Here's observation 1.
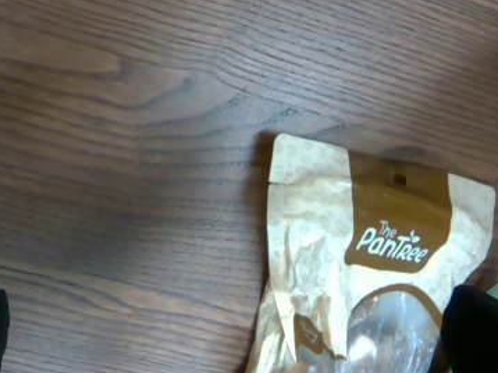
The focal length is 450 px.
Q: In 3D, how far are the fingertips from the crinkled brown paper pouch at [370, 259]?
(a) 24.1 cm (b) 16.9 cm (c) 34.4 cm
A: (b)
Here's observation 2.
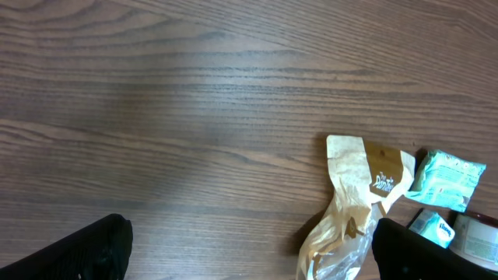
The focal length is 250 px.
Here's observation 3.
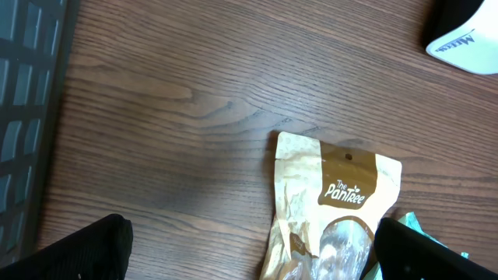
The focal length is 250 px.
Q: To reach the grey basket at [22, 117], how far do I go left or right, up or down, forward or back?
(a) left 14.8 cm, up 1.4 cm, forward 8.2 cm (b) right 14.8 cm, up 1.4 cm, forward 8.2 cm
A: (a)
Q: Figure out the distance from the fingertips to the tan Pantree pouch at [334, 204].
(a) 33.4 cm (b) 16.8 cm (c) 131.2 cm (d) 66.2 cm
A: (b)
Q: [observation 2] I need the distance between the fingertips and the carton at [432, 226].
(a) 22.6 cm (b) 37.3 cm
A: (b)
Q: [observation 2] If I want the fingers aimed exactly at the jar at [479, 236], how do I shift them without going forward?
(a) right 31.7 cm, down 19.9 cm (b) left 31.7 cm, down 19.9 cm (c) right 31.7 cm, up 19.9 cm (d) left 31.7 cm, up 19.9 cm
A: (a)
